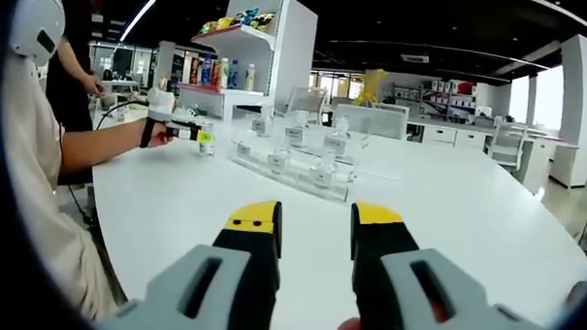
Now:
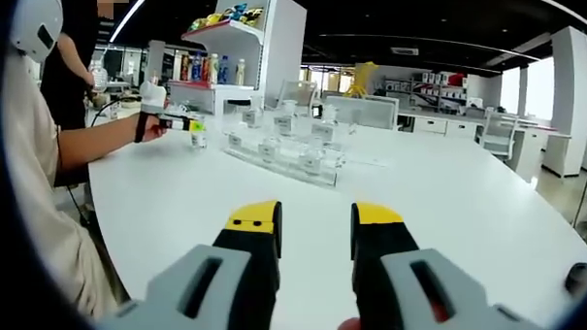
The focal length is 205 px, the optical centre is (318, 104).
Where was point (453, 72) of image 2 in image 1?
[463, 80]
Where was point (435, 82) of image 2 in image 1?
[444, 90]
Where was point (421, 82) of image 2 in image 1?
[431, 90]
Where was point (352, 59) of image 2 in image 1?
[363, 66]
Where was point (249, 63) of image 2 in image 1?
[260, 68]
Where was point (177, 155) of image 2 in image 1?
[183, 162]
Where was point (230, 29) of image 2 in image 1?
[241, 34]
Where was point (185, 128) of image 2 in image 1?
[193, 138]
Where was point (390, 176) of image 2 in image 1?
[401, 189]
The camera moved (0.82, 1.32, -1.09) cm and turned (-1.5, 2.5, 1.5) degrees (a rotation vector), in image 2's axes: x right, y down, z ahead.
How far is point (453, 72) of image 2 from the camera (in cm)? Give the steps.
Same point in image 1: (463, 80)
Lens distortion: too large to triangulate
Depth: about 479.1 cm
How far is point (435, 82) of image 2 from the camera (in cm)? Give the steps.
Same point in image 1: (444, 90)
Lens distortion: too large to triangulate
Depth: about 493.2 cm
